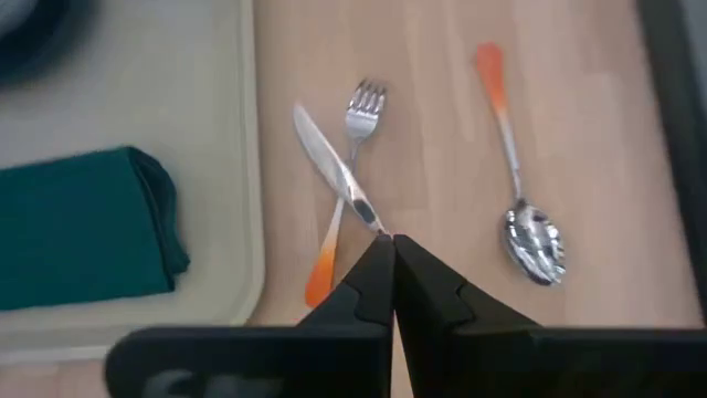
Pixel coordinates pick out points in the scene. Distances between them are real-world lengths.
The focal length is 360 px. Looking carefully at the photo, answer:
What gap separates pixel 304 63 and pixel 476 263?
0.224 m

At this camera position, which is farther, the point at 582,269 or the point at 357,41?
the point at 357,41

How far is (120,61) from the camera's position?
32.4 cm

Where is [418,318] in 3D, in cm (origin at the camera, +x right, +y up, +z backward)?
(1.4, -2.5, -7.4)

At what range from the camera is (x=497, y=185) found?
291 mm

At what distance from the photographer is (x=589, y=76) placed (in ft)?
0.969

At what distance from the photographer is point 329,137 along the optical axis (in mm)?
304

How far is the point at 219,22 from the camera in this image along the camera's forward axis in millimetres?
322

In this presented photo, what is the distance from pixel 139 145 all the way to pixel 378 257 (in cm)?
30.4

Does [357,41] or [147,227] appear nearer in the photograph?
[147,227]

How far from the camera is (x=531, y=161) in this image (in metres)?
0.291

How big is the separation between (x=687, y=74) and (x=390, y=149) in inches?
9.44

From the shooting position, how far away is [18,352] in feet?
0.931

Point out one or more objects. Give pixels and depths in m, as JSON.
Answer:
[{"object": "knife", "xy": [327, 160], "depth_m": 0.292}, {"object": "spoon", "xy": [525, 221], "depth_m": 0.273}, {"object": "fork", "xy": [356, 139], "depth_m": 0.300}]

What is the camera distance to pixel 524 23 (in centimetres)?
30.4

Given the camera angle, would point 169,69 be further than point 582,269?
Yes

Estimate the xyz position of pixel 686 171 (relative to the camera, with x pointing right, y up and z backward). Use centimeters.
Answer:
(25.9, 1.9, -27.4)

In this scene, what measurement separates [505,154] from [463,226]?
6.9cm
